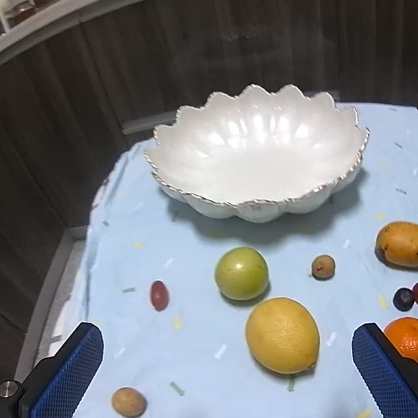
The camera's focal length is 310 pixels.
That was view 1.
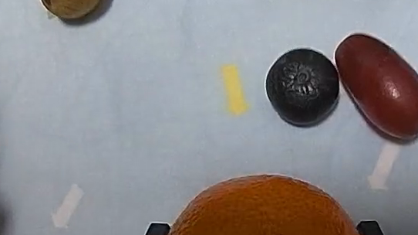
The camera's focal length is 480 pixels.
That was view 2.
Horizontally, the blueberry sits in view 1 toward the right.
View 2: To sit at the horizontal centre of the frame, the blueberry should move left.
